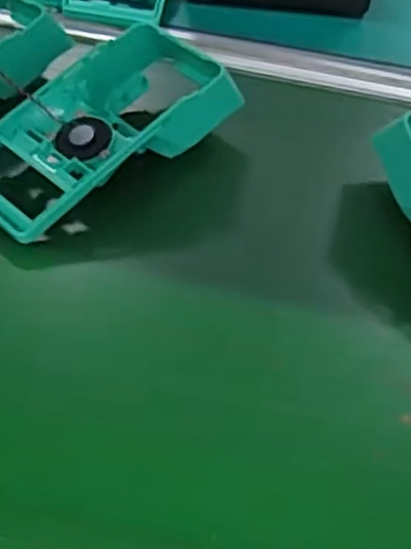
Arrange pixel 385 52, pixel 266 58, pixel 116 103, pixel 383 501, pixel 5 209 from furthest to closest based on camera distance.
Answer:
pixel 383 501
pixel 385 52
pixel 266 58
pixel 116 103
pixel 5 209

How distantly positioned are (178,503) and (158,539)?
0.046 meters

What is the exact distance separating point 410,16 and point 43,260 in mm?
460

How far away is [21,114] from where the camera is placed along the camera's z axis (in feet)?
1.472

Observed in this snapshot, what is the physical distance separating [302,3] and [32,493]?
56.7 cm

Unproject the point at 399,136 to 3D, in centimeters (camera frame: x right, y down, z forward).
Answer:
(11.5, -8.2, 43.5)

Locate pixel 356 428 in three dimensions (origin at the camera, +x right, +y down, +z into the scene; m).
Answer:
(0.178, 0.181, 0.856)

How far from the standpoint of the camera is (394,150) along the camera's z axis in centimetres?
44.1

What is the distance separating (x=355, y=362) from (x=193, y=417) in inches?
8.06

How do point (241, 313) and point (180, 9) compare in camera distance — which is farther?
point (241, 313)

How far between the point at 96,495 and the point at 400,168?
54.8 centimetres

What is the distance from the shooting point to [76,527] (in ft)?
2.617

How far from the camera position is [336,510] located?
0.838 metres

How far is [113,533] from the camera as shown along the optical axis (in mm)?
815

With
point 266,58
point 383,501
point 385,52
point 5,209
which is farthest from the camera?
point 383,501

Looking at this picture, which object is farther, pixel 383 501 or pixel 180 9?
pixel 383 501

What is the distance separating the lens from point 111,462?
830 millimetres

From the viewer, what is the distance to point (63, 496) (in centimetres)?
80.3

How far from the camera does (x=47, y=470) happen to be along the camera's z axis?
2.615 ft

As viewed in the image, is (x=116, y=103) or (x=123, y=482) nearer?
(x=116, y=103)

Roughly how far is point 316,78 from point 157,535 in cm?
54.0

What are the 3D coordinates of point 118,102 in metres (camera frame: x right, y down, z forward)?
(-0.060, -0.118, 0.497)

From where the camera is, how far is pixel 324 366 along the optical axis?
0.876m
